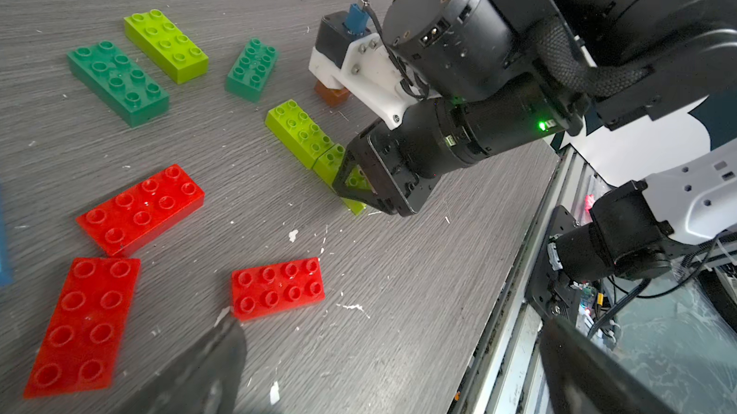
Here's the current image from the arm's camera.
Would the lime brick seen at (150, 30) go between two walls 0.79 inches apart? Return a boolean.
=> false
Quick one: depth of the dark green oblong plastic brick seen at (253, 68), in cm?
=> 32.3 centimetres
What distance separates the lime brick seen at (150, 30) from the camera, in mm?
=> 281 millimetres
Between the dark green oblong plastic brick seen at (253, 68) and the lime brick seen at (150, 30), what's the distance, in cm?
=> 8.8 centimetres
